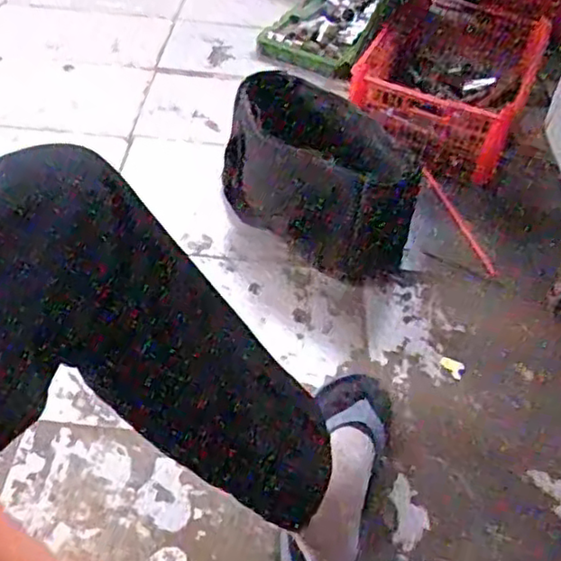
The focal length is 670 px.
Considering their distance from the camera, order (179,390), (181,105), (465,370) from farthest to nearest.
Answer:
(181,105) → (465,370) → (179,390)

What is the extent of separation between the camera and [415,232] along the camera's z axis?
0.99 metres

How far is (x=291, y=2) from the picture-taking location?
1.54 metres

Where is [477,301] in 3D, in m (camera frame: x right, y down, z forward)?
(0.273, 0.028, 0.936)

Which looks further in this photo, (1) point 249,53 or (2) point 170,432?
(1) point 249,53

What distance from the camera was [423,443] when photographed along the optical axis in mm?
796

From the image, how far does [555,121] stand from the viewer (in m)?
0.84

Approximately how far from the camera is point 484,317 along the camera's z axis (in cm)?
92.4

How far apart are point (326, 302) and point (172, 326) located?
0.44m

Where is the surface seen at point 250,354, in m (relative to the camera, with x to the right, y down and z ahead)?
(-0.026, 0.064, 0.588)

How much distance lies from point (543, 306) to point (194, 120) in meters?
0.70

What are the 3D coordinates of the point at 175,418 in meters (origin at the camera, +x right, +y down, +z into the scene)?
(-0.085, 0.112, 0.549)

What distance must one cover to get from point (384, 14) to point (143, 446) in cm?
117.5

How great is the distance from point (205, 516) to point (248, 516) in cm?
4.6

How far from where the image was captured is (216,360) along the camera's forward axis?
0.56m

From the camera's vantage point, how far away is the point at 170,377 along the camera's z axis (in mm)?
541

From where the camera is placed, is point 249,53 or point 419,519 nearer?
point 419,519

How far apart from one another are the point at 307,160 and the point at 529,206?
321 mm

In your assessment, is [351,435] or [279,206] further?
[279,206]

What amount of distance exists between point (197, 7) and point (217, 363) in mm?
1265

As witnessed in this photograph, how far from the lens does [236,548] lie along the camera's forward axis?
69.9cm

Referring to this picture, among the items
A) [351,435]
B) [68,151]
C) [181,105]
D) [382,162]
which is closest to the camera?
[68,151]

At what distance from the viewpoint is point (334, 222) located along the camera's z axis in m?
1.01
